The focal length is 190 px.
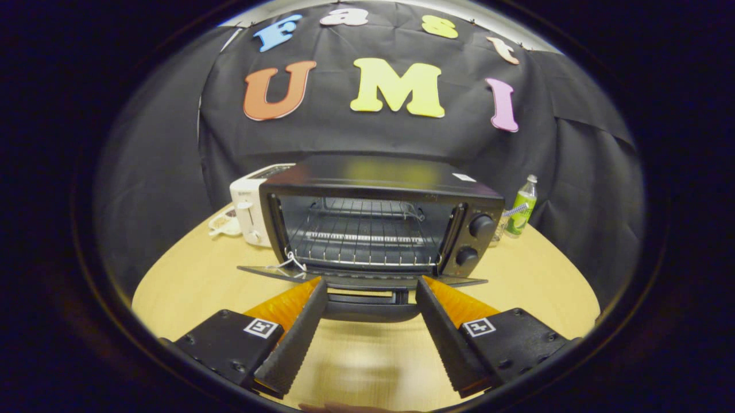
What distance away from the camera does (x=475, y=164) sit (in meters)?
0.615

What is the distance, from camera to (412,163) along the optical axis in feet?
1.139

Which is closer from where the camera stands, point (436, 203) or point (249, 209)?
point (436, 203)

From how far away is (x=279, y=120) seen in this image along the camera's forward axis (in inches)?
20.51

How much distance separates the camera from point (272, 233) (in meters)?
0.238

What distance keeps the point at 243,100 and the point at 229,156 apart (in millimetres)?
276

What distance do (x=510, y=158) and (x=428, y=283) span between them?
2.596 feet

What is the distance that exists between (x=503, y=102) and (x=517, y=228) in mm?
615

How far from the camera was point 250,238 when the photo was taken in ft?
1.063

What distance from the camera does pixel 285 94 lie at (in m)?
0.487

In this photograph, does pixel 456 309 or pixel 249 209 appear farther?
pixel 249 209

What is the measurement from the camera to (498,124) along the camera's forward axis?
1.746ft

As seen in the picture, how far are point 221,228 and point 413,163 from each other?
502mm

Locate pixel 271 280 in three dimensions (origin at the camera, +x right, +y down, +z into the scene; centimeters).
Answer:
(-17.2, 14.0, 25.6)

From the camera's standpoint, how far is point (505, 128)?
53.4 cm

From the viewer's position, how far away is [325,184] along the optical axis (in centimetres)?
20.3

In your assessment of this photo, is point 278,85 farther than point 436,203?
Yes

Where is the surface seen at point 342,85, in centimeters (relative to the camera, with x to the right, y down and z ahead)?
(-10.7, -50.4, 50.2)

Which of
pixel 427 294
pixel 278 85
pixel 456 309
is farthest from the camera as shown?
pixel 278 85

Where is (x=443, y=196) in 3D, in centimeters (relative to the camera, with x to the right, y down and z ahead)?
(8.3, -1.7, 20.6)

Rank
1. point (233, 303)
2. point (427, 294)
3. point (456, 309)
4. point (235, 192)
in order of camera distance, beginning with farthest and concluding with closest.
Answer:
point (235, 192) > point (233, 303) > point (427, 294) > point (456, 309)

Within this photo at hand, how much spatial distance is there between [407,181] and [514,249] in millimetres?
374

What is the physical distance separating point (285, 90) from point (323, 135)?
28.3cm
